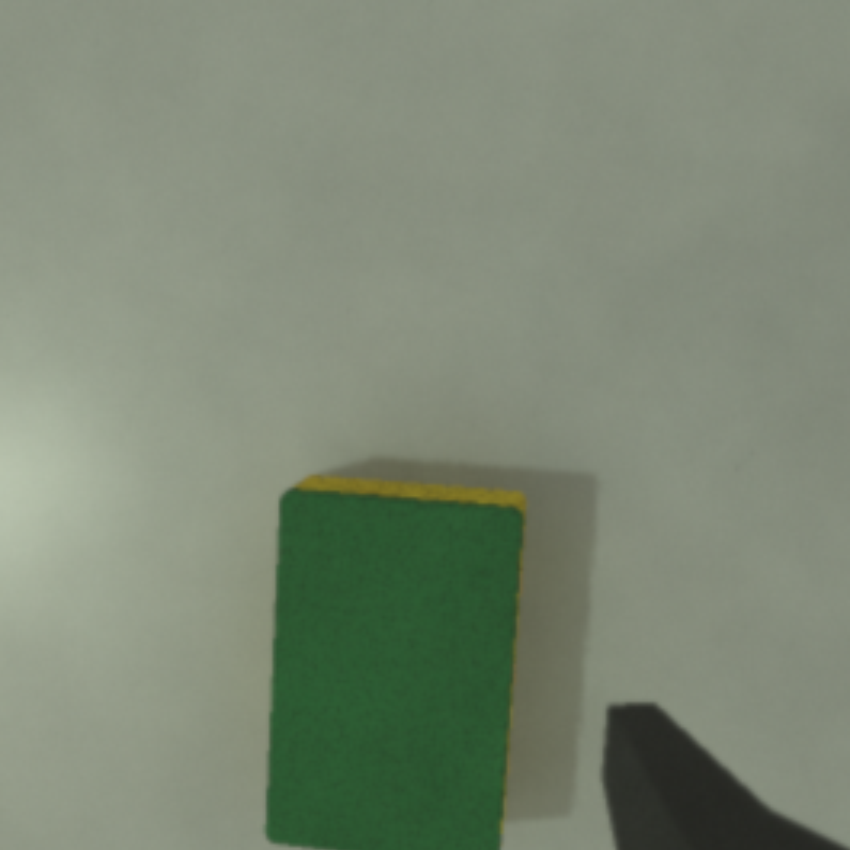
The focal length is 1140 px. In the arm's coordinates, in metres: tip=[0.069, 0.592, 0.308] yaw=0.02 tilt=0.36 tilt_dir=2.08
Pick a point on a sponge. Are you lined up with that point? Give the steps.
Sponge: at (392, 668)
Spot straight below the gripper: (464, 457)
Offset right in the image ≈ -0.019 m
Offset up in the image ≈ -0.059 m
Image right, in the arm's axes = (cos(yaw), sin(yaw)) = (cos(0.02), sin(0.02)) = (1.000, 0.020)
Image up, in the arm's axes = (-sin(yaw), cos(yaw)) = (-0.020, 1.000)
Move = offset right * image right + offset up * image up = -0.019 * (1.000, 0.020) + (-0.059) * (-0.020, 1.000) = (-0.018, -0.059) m
Target = tip + move = (0.069, 0.592) + (-0.018, -0.059) = (0.051, 0.533) m
Distance to move = sqrt((-0.018)^2 + (-0.059)^2) = 0.062 m
Lined up (within 0.02 m)? 0.062 >= 0.02, so no
